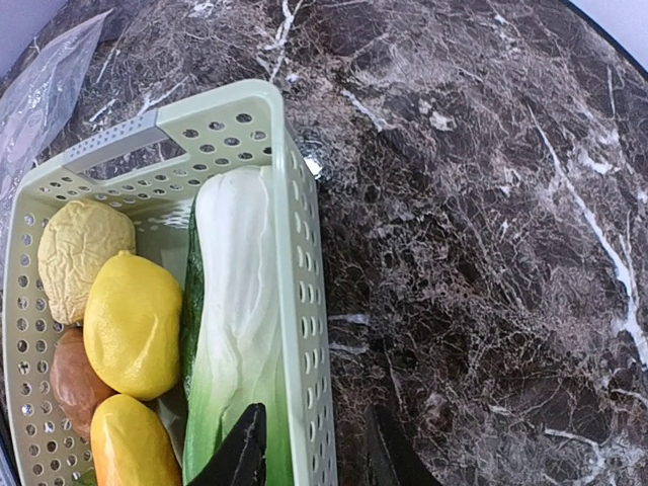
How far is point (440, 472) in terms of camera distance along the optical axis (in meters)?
0.157

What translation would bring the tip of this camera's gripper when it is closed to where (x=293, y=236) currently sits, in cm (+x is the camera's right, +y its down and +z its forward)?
(-0.8, -5.4, 2.9)

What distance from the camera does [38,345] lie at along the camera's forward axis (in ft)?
0.606

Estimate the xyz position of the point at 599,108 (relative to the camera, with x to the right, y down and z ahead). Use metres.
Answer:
(0.191, -0.090, 0.165)

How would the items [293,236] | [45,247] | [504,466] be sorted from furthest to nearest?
[45,247], [504,466], [293,236]

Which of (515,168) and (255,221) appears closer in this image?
(255,221)

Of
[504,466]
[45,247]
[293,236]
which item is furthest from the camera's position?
[45,247]

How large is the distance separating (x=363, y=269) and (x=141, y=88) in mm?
263

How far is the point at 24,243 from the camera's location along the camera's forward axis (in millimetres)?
184

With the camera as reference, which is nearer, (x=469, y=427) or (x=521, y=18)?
(x=469, y=427)

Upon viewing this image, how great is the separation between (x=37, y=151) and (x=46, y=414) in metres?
0.238

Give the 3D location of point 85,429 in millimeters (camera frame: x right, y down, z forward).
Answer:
(-144, 117, 164)

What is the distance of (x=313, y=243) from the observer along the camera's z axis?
6.77 inches

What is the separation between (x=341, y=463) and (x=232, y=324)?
107 mm

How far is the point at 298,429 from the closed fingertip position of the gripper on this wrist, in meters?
0.014

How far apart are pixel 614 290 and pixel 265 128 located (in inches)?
8.37

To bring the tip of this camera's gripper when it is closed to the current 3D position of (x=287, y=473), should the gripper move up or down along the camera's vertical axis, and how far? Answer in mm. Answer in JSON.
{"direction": "down", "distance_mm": 43}

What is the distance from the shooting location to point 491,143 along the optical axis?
0.602 ft

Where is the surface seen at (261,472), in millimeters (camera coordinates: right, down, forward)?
(-15, 65, 84)

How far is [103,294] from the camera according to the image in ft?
0.520

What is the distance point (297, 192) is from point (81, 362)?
0.547 feet

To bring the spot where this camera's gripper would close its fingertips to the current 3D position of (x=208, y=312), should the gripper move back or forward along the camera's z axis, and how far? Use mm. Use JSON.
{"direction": "forward", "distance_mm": 60}

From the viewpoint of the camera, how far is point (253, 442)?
0.247ft

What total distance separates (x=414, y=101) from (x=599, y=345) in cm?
18.6

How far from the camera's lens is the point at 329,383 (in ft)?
0.584

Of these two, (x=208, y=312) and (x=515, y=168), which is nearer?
(x=208, y=312)

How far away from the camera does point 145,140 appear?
0.156m
